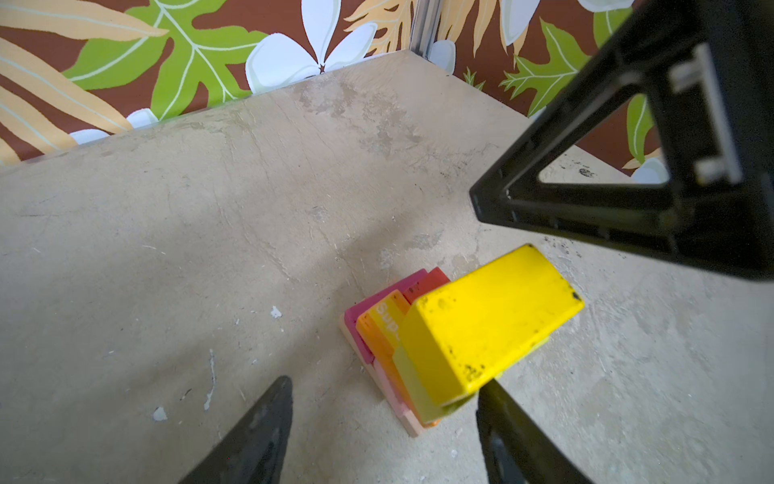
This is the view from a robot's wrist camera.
[request] Say whether the arm needs to shift left or right to align with the yellow block seen at column 471, row 326.
[reply] right
[request] What is the up/down distance the TCP must travel in the tool frame to align with the yellow block seen at column 471, row 326 (mm)? Positive means up.
[reply] 27
